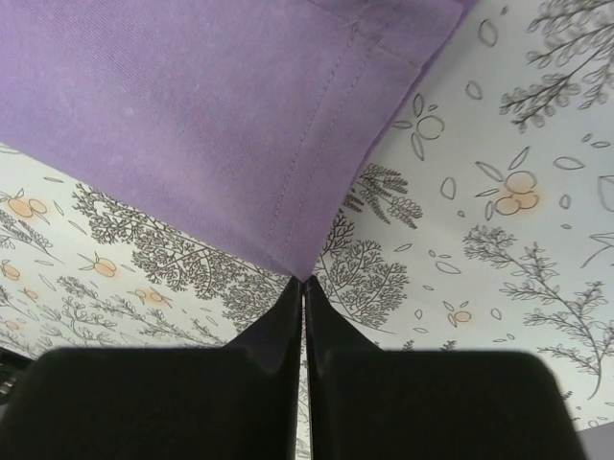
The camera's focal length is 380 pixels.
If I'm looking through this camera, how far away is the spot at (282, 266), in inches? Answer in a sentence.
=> The z-distance from the camera to the spot at (282, 266) is 6.0 in.
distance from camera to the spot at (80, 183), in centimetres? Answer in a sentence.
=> Measured from the camera, the spot at (80, 183) is 16.2 cm away.
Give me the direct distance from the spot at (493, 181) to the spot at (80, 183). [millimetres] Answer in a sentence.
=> The vector from the spot at (493, 181) to the spot at (80, 183) has a length of 165 mm.
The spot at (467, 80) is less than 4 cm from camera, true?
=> No.
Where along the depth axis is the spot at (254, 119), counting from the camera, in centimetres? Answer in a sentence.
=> In camera coordinates, the spot at (254, 119) has a depth of 12.3 cm.
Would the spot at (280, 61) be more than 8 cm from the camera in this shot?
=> Yes.
